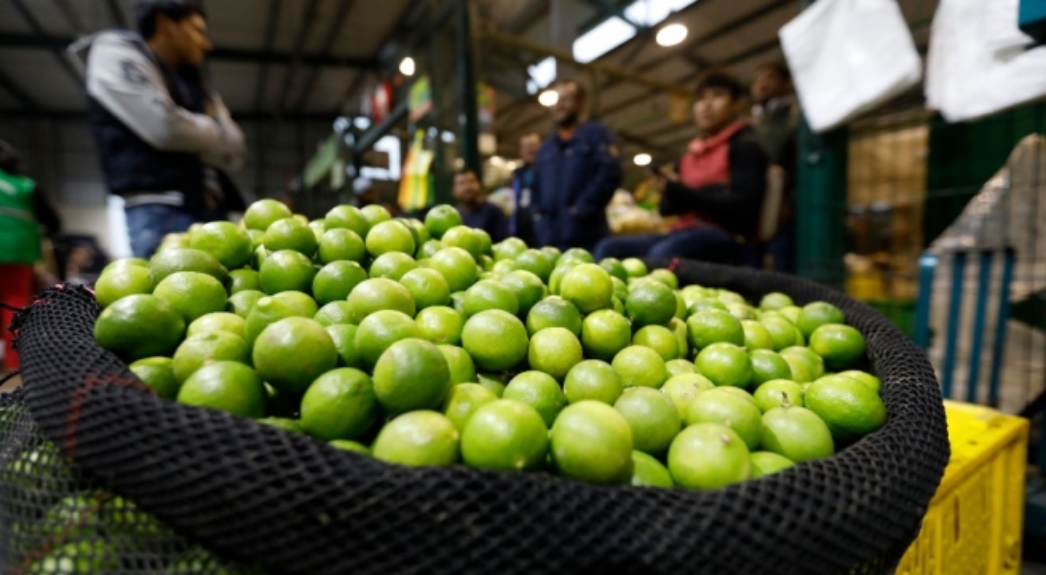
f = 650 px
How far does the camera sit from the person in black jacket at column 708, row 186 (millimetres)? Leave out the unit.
3024

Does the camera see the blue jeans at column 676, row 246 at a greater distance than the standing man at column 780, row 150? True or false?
false

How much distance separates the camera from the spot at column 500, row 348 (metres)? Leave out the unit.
1.320

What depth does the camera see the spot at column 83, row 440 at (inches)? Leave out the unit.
40.3

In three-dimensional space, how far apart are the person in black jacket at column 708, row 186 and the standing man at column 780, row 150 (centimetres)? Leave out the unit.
77.1

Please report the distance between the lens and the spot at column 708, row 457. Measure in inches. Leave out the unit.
44.0

